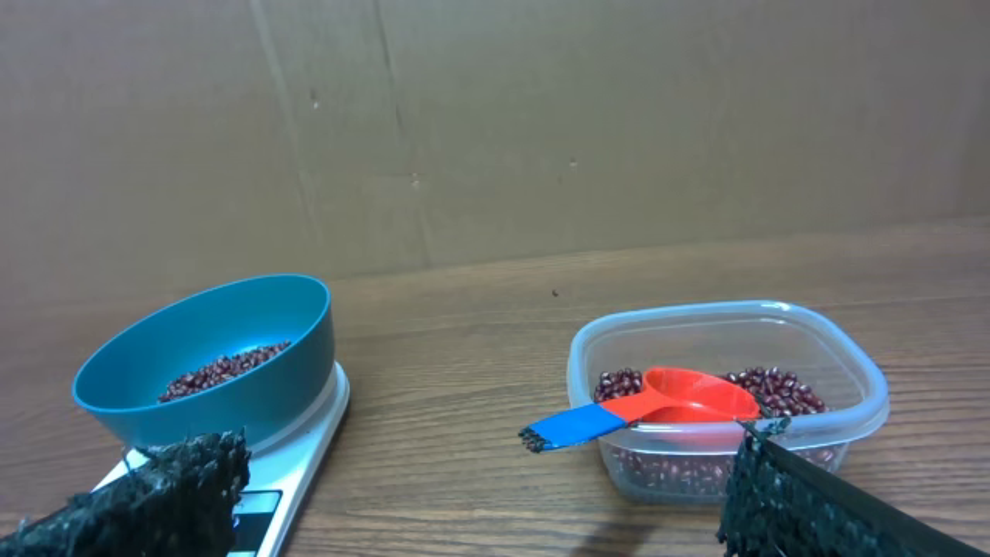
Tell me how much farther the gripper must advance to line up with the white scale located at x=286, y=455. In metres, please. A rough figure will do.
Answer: Roughly 0.19 m.
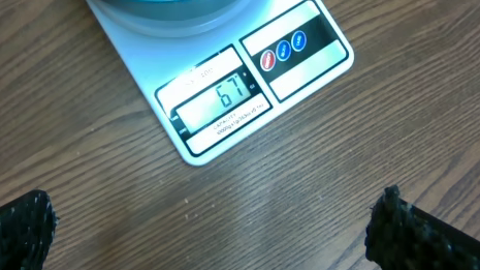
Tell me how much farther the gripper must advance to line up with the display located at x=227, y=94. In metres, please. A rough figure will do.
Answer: Roughly 0.14 m.
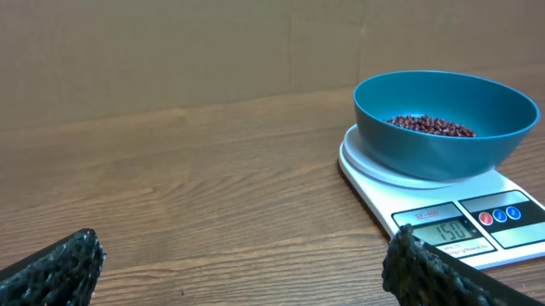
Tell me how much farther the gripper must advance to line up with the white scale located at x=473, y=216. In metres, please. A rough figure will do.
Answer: Roughly 0.15 m.
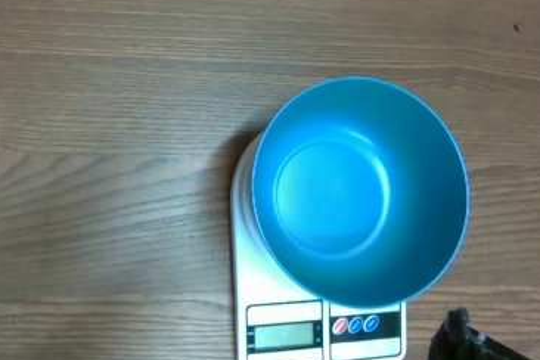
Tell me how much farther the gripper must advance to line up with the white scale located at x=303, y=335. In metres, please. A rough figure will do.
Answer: Roughly 0.23 m.
